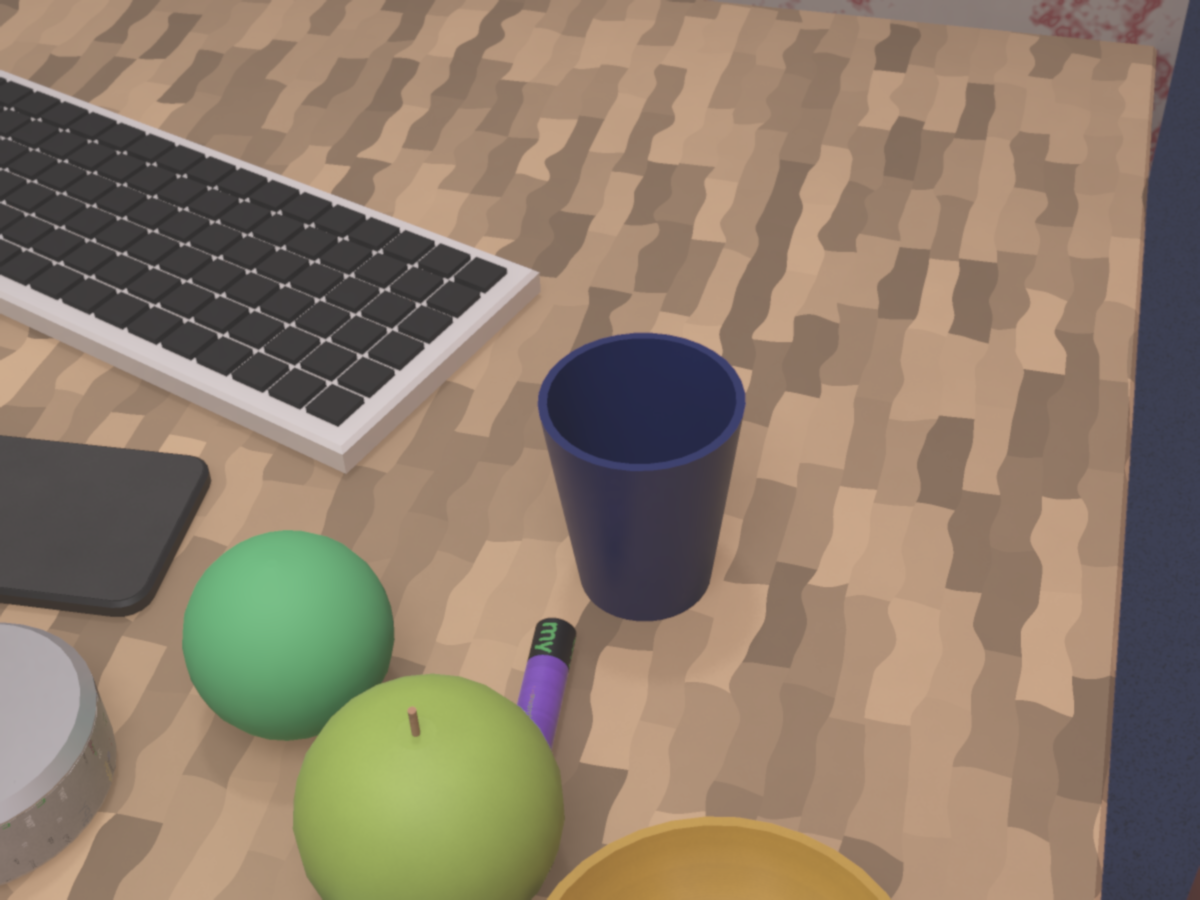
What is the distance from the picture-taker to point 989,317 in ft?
2.259

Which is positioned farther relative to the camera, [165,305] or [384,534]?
[165,305]

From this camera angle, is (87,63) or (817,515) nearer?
(817,515)

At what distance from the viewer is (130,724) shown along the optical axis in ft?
1.805

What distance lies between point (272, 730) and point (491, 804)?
0.098 m

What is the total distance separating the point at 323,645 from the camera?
0.503 metres

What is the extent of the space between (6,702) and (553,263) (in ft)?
1.020

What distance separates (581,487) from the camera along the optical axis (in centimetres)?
52.8

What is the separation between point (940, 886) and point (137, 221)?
0.449m

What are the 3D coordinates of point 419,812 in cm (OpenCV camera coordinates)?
(-4.8, 9.6, 44.2)

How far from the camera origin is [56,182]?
0.755 metres

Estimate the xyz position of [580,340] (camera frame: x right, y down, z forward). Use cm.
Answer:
(-0.8, -4.5, 68.7)

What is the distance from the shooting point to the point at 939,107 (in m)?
0.806

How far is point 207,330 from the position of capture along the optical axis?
2.208ft

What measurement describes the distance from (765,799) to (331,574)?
15.2 centimetres

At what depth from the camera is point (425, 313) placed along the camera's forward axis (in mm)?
676

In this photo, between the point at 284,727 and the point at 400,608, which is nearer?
the point at 284,727

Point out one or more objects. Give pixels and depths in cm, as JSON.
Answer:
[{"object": "battery", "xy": [547, 674], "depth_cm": 54.1}]
